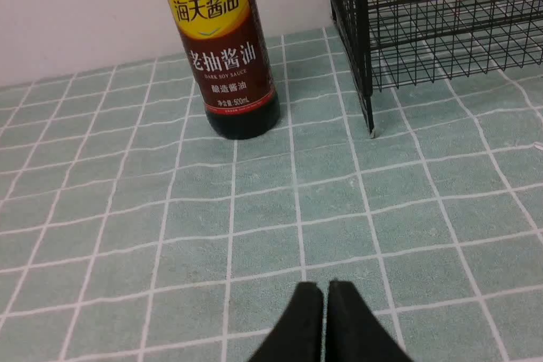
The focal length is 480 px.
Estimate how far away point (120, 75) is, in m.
0.521
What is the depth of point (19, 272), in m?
0.320
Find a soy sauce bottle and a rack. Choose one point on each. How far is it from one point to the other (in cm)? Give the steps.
Soy sauce bottle: at (218, 23), depth ≈ 32.8 cm
Rack: at (416, 41), depth ≈ 47.3 cm
Offset in the image plane ≈ 16.9 cm
Depth offset = 47.3 - 32.8 = 14.5 cm
Total distance = sqrt(offset in the image plane^2 + depth offset^2) = sqrt(16.9^2 + 14.5^2) = 22.3 cm
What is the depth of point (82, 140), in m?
0.432
